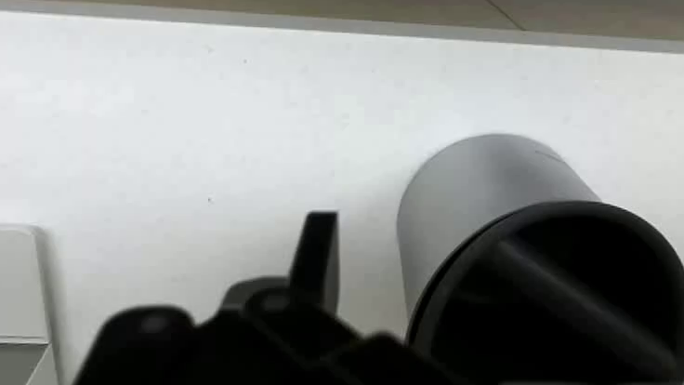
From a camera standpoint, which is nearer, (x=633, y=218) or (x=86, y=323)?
(x=633, y=218)

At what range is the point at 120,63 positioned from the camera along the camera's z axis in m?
0.465

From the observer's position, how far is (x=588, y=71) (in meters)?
0.476

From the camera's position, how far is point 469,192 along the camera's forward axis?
41.1 centimetres

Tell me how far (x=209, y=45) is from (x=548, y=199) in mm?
245

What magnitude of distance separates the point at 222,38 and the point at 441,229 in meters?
0.195

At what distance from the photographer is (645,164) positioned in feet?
1.671

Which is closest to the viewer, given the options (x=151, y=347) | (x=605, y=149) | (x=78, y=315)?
(x=151, y=347)

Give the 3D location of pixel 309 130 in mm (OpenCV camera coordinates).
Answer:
(-23, -45, 490)

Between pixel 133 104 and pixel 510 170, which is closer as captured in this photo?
pixel 510 170

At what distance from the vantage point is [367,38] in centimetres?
46.0

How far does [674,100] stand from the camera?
0.488 meters

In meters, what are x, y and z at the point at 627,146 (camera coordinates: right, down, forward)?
(0.218, -0.035, 0.503)

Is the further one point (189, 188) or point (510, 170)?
point (189, 188)

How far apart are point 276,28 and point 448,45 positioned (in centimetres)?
11.8

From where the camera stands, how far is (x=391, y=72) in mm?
472

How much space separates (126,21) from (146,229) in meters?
0.155

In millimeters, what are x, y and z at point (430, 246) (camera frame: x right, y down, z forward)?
(52, 32, 398)

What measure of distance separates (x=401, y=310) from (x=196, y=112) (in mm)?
229

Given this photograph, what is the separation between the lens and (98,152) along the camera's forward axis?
49.3cm

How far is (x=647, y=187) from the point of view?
0.518 meters

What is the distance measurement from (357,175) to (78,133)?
7.71 inches

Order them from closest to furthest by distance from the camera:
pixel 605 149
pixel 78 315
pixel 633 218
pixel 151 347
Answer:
pixel 151 347, pixel 633 218, pixel 605 149, pixel 78 315
